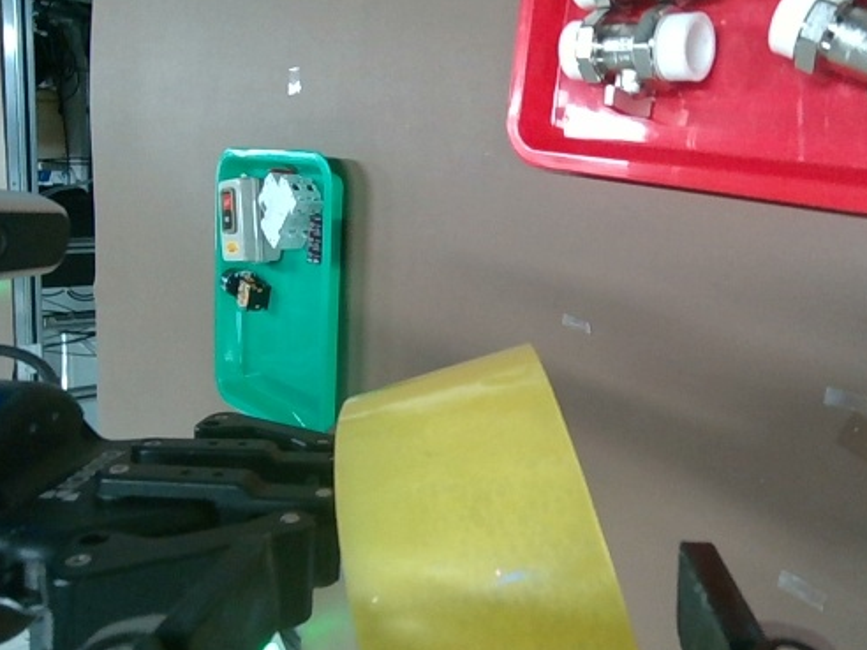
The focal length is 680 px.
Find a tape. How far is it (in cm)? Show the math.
Location: (492, 620)
Edges: (350, 602), (602, 532)
Span in pixels = √((602 - 350)² + (602 - 532)²) = 262 px
Actual span ≈ 6.3 cm
Distance from the camera = focal length × actual span / span in pixels = 680 × 6.3 / 262 = 16.4 cm
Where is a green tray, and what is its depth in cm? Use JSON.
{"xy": [275, 353], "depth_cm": 86.3}
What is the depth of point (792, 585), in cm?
44.4
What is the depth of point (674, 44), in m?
0.421
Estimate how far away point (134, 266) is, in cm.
116.9
